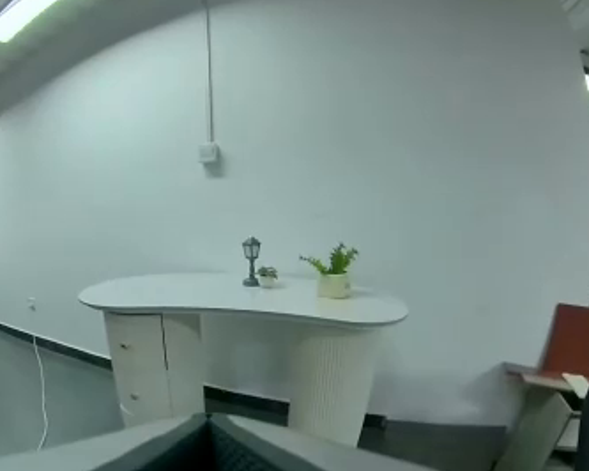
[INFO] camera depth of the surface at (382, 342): 1138mm
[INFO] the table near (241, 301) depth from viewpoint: 789mm
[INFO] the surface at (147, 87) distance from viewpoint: 1140mm
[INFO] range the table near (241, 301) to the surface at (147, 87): 1148mm
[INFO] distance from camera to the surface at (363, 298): 863mm
